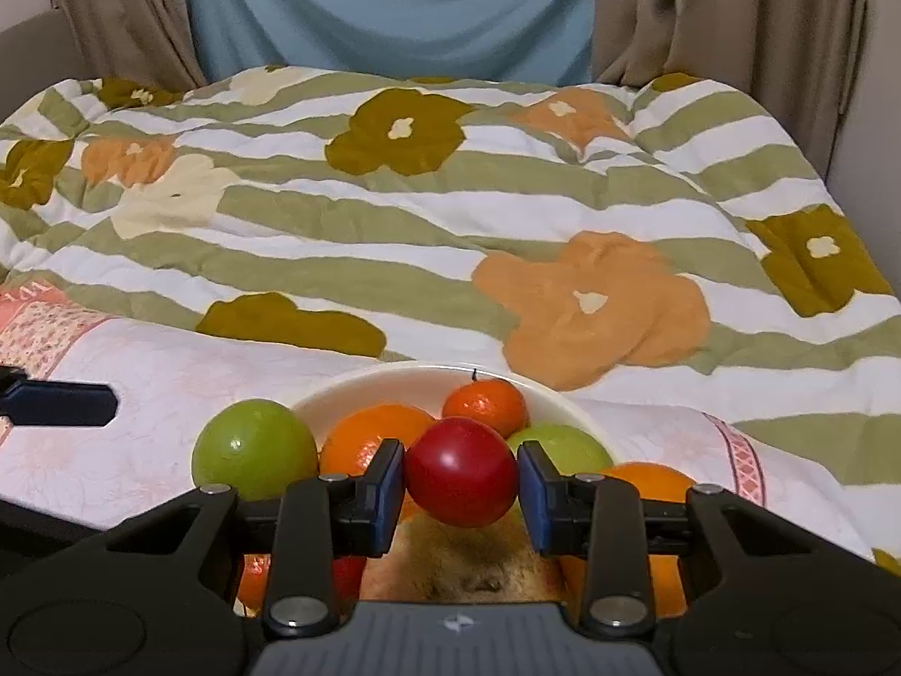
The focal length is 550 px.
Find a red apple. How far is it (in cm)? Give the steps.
Pixel: (458, 469)
Edges: (422, 433), (503, 514)
Size in the image = sqrt((503 - 422)^2 + (514 - 433)^2) = 115 px
Physical size ≈ 2.9 cm
Distance = focal length * physical size / size in the image = 550 * 2.9 / 115 = 13.9 cm
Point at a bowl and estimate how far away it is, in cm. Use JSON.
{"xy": [414, 384], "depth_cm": 27.2}
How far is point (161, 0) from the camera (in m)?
1.154
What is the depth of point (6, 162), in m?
0.888
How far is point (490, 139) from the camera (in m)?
0.792
